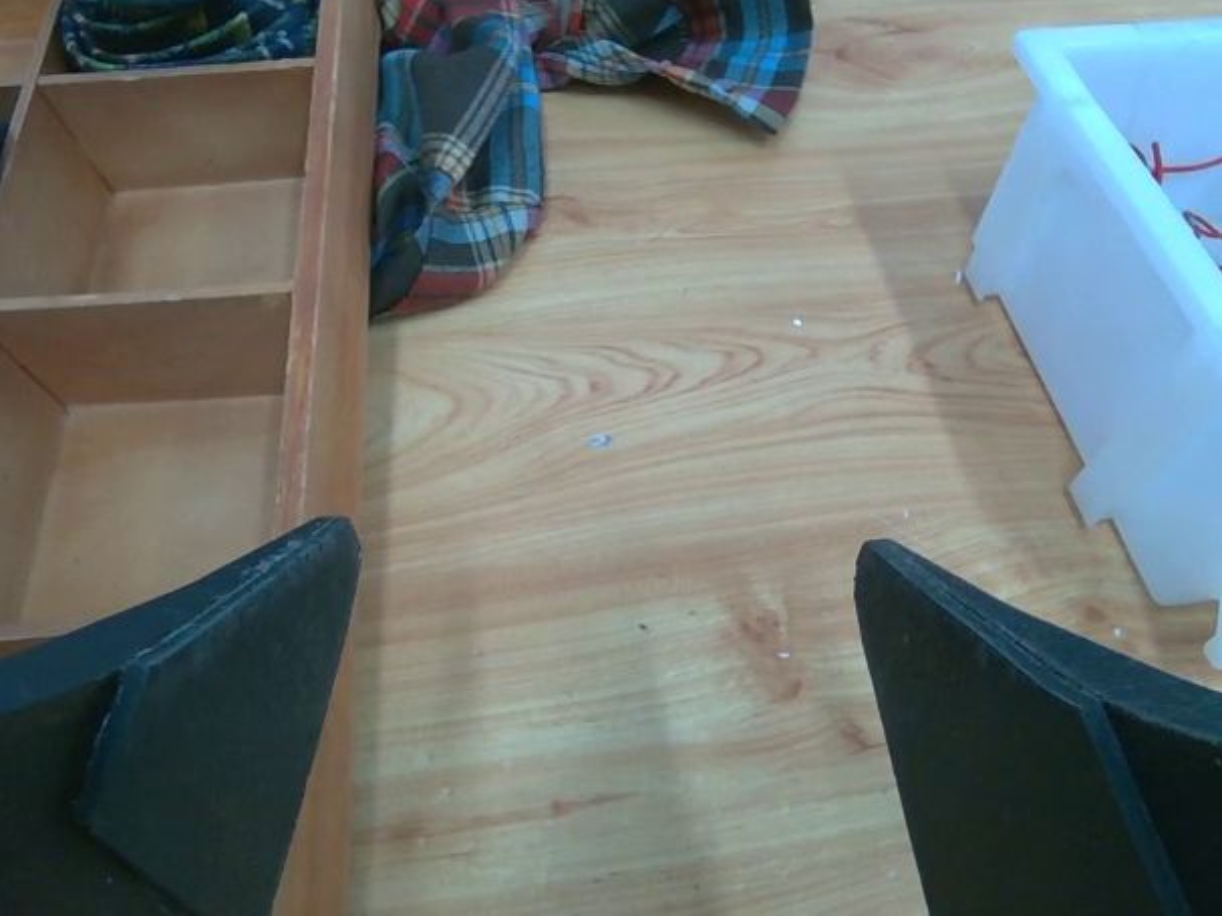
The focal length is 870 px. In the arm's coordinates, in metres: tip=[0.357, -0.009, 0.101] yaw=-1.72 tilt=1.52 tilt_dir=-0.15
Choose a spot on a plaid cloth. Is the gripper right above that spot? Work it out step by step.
Plaid cloth: at (510, 21)
Going straight down, the gripper lands at: (617, 727)
Gap right in the picture ≈ -0.040 m
Gap up in the picture ≈ 0.236 m
Picture right, in the arm's axes = (cos(yaw), sin(yaw)) = (cos(-1.72), sin(-1.72)) = (-0.149, -0.989)
Picture up, in the arm's axes = (-sin(yaw), cos(yaw)) = (0.989, -0.149)
Move = gap right * picture right + gap up * picture up = -0.040 * (-0.149, -0.989) + 0.236 * (0.989, -0.149) = (0.239, 0.004) m
Target = tip + move = (0.357, -0.009) + (0.239, 0.004) = (0.596, -0.005) m
Distance to move = sqrt(0.239^2 + 0.004^2) = 0.239 m
Lined up (within 0.02 m)? 0.239 >= 0.02, so no
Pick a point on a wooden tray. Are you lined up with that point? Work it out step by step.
Wooden tray: at (29, 443)
Going straight down, the gripper lands at: (617, 727)
Gap right in the picture ≈ -0.159 m
Gap up in the picture ≈ 0.062 m
Picture right, in the arm's axes = (cos(yaw), sin(yaw)) = (cos(-1.72), sin(-1.72)) = (-0.149, -0.989)
Picture up, in the arm's axes = (-sin(yaw), cos(yaw)) = (0.989, -0.149)
Move = gap right * picture right + gap up * picture up = -0.159 * (-0.149, -0.989) + 0.062 * (0.989, -0.149) = (0.085, 0.148) m
Target = tip + move = (0.357, -0.009) + (0.085, 0.148) = (0.442, 0.139) m
Distance to move = sqrt(0.085^2 + 0.148^2) = 0.171 m
Lined up (within 0.02 m)? 0.171 >= 0.02, so no
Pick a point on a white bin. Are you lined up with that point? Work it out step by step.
White bin: at (1180, 401)
Going straight down, the gripper lands at: (617, 727)
Gap right in the picture ≈ 0.137 m
Gap up in the picture ≈ 0.060 m
Picture right, in the arm's axes = (cos(yaw), sin(yaw)) = (cos(-1.72), sin(-1.72)) = (-0.149, -0.989)
Picture up, in the arm's axes = (-sin(yaw), cos(yaw)) = (0.989, -0.149)
Move = gap right * picture right + gap up * picture up = 0.137 * (-0.149, -0.989) + 0.060 * (0.989, -0.149) = (0.039, -0.144) m
Target = tip + move = (0.357, -0.009) + (0.039, -0.144) = (0.396, -0.153) m
Distance to move = sqrt(0.039^2 + (-0.144)^2) = 0.149 m
Lined up (within 0.02 m)? 0.149 >= 0.02, so no
